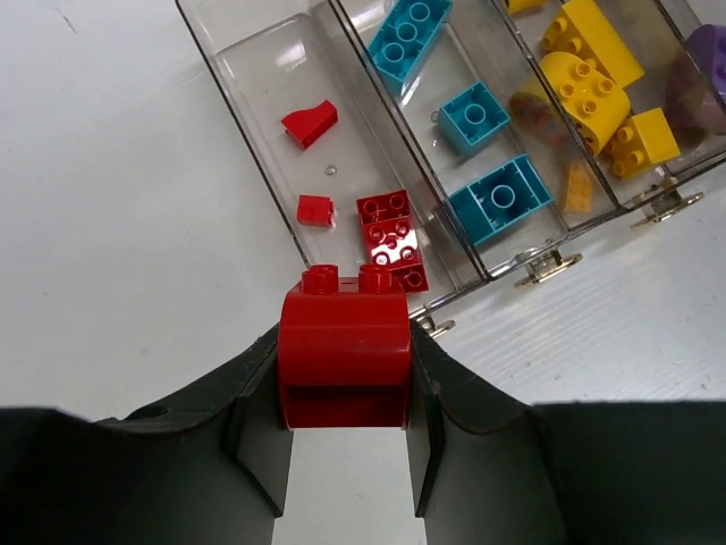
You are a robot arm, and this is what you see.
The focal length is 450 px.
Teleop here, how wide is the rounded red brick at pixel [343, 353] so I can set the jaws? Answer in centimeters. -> 3
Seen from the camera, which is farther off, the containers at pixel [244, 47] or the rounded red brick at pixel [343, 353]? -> containers
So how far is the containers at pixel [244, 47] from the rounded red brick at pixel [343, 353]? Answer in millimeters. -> 274
